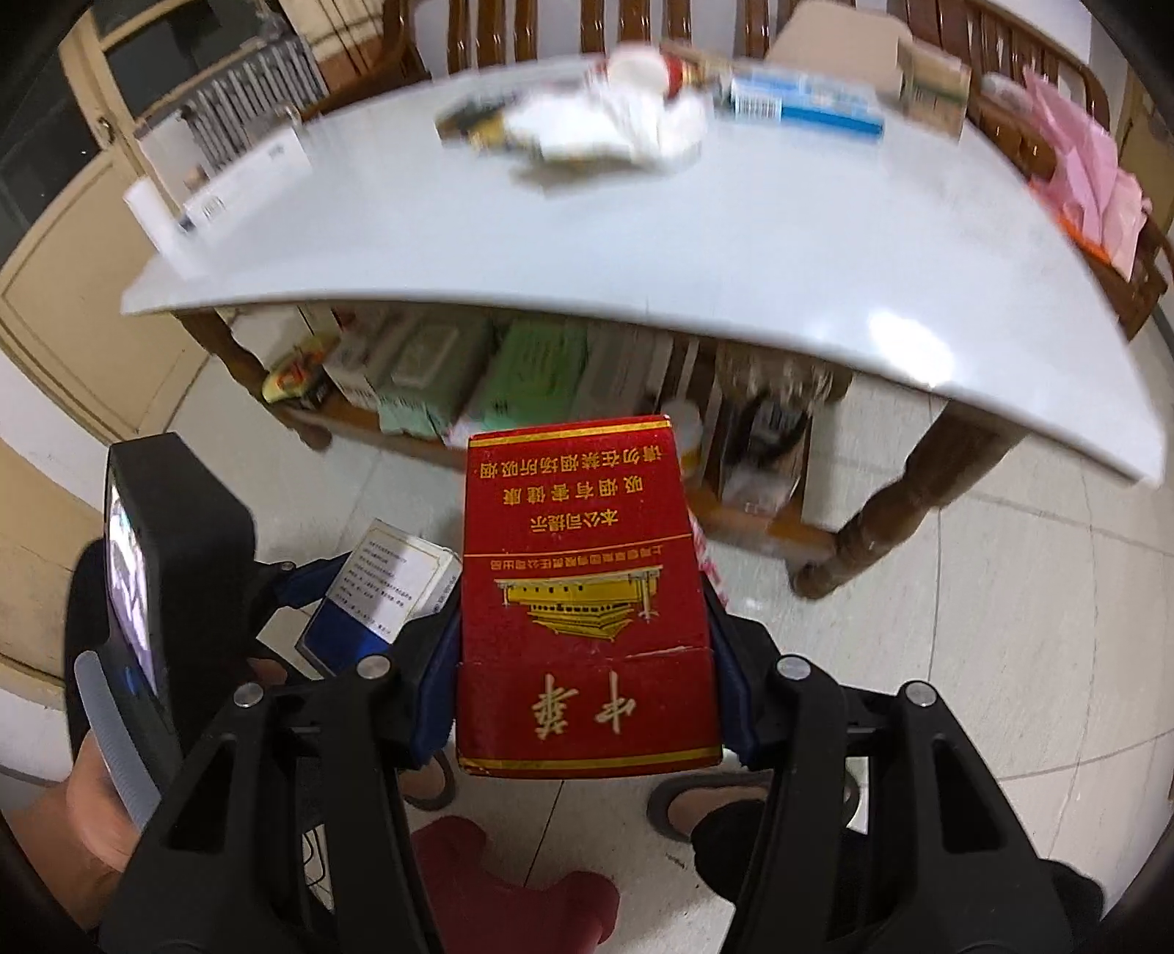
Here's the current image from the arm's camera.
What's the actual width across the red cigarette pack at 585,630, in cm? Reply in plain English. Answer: The real width of the red cigarette pack at 585,630 is roughly 5.3 cm.
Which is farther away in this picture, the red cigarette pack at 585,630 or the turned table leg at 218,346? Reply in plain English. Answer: For the red cigarette pack at 585,630 versus the turned table leg at 218,346, the deeper object is the turned table leg.
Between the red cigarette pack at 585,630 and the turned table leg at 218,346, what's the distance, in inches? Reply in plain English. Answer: The vector from the red cigarette pack at 585,630 to the turned table leg at 218,346 has a length of 29.6 in.
